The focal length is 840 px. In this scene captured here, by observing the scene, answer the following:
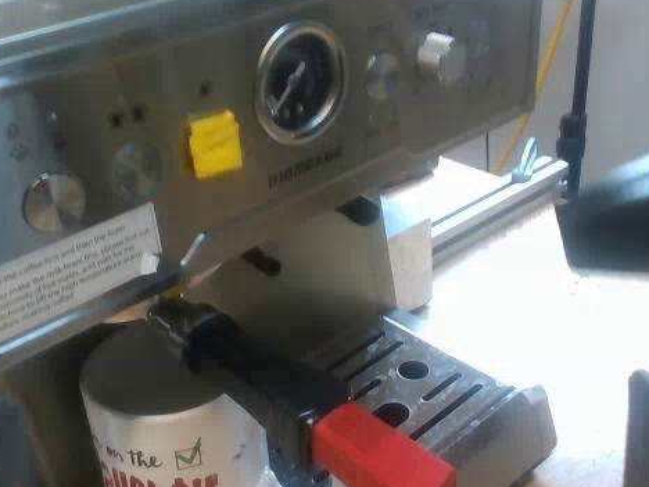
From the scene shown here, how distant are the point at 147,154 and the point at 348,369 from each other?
270 mm

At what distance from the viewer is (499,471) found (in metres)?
0.482

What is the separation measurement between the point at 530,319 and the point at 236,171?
0.400 meters

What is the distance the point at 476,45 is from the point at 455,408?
208 mm

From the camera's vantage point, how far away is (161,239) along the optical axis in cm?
29.3

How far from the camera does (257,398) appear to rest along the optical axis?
0.964 feet

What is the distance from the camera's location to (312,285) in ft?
1.685

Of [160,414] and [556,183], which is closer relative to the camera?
[160,414]

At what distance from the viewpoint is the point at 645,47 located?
4.401 ft

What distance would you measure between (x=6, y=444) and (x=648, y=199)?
0.617 feet

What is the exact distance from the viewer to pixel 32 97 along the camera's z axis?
0.802 ft

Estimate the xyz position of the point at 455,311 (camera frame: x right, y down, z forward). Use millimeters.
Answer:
(103, 53, 662)

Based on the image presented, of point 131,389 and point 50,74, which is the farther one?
point 131,389

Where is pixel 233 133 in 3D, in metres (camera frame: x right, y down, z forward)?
(-0.032, -0.039, 0.297)

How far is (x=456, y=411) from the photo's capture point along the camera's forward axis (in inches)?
18.87

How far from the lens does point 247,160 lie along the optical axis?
0.310m
